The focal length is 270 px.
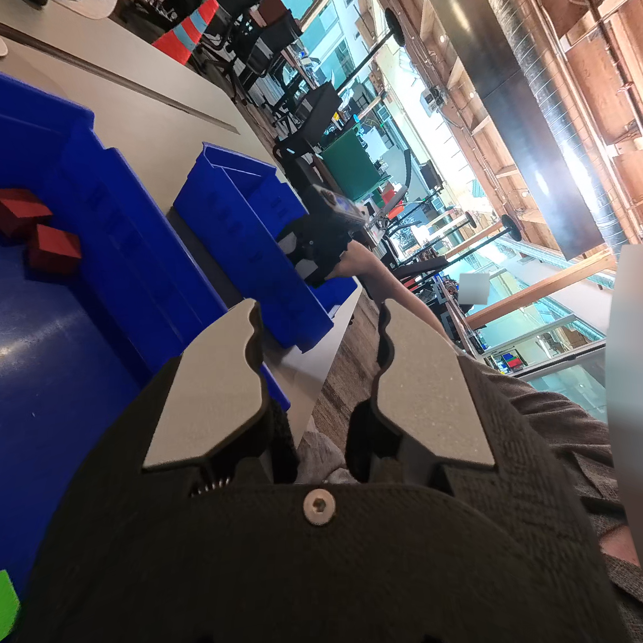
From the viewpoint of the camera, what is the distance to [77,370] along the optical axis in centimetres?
20.4

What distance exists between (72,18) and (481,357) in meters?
3.53

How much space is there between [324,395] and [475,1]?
4587 millimetres

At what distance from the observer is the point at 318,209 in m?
0.31

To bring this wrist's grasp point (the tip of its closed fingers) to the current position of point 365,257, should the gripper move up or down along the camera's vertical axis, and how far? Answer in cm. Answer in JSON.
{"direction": "up", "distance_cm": 9.7}

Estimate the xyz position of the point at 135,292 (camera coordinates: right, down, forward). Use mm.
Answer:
(-160, -25, 231)

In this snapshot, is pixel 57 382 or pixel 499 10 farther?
pixel 499 10

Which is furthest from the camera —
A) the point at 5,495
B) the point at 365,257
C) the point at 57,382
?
the point at 365,257

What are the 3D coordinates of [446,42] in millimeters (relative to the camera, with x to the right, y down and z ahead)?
(2114, -4725, 4572)

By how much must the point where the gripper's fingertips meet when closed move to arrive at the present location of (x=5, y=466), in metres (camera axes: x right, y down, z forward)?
(-0.182, 0.093, 0.012)

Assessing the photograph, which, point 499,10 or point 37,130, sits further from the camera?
point 499,10

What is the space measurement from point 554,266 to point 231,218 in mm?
6278

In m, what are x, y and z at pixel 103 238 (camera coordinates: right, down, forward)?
(-0.183, -0.069, 0.227)

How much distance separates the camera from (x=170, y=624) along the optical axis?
3.7 cm

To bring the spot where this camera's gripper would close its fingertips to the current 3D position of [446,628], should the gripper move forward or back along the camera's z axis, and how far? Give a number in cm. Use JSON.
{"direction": "back", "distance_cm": 10.7}

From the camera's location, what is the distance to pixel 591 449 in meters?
0.32

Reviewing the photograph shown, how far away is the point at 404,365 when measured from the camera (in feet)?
0.28

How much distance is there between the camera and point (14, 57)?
0.30 m

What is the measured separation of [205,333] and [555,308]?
640.8cm

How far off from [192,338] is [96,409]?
8.3 centimetres

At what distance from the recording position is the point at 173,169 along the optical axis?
0.43m

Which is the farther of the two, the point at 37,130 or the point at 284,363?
the point at 284,363

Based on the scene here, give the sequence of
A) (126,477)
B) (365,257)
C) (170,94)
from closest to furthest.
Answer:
(126,477)
(365,257)
(170,94)

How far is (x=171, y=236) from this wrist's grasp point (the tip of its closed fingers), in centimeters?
14.8

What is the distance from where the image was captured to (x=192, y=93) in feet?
2.08

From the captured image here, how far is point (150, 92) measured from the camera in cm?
49.3

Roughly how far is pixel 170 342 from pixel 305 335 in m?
0.19
